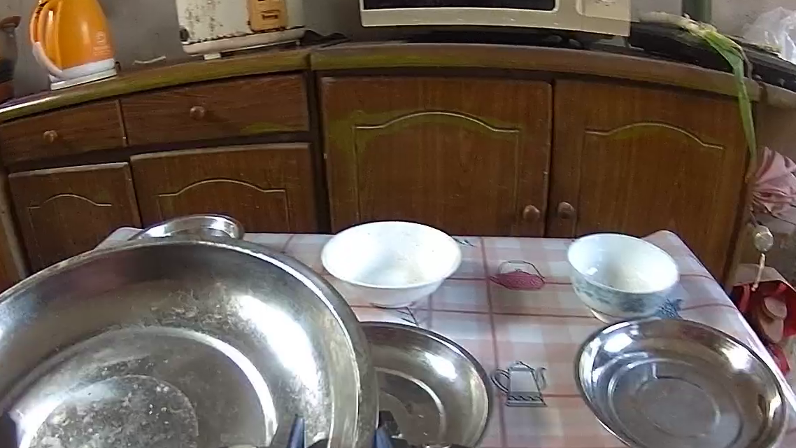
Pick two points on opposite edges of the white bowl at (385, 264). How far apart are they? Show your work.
Physical size ~ 14.6 cm
Edges: (322, 264), (459, 264)
Size in the image = 459 - 322 = 137 px
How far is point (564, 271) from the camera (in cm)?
60.6
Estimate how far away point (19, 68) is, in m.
1.179
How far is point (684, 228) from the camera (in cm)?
74.9
